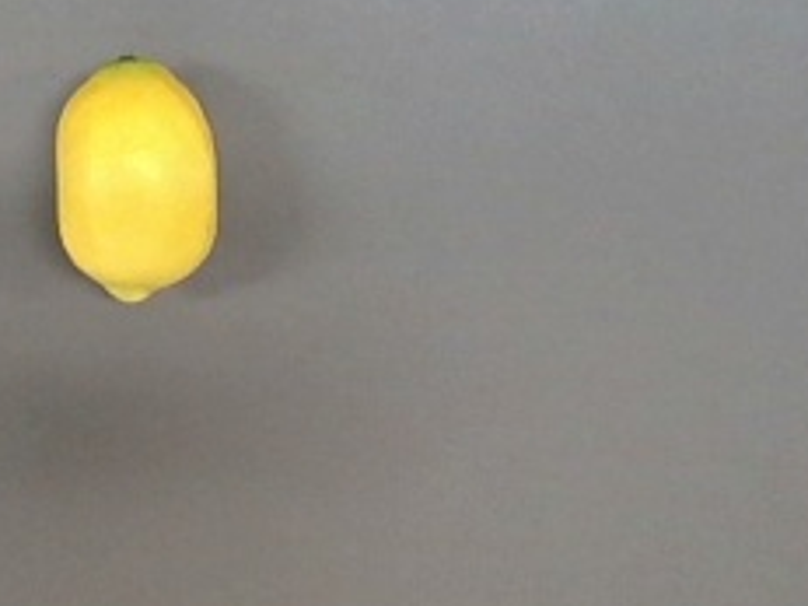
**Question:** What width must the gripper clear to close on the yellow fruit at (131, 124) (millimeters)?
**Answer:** 57 mm

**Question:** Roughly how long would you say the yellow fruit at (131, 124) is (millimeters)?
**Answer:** 90 mm

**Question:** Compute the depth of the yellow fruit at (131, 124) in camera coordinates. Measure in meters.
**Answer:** 0.482 m

